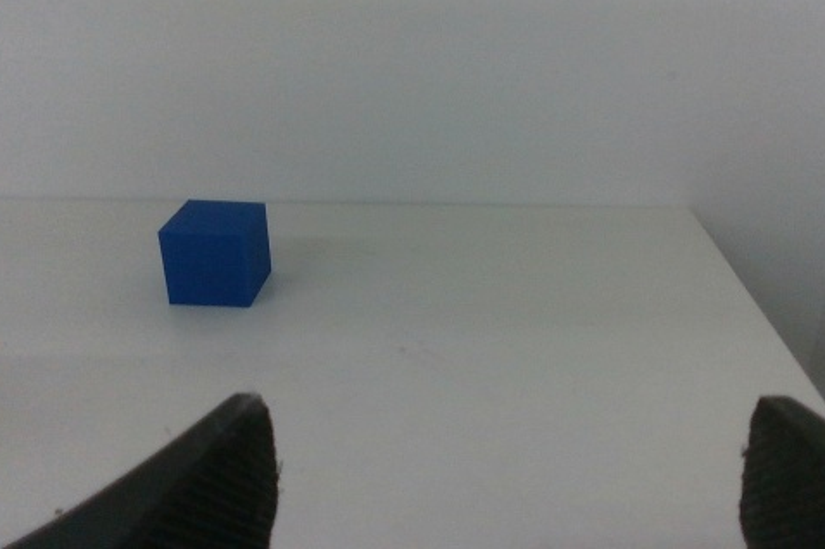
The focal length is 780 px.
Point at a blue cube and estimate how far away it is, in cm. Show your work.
Pixel: (214, 237)
Edges: (161, 253), (268, 253)
Size in pixels = 268 - 161 = 107 px
Actual size ≈ 6.7 cm
Depth = focal length * actual size / size in pixels = 780 * 6.7 / 107 = 48.8 cm
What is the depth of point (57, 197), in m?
0.66
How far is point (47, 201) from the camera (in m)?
0.66
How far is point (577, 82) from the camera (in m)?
0.62
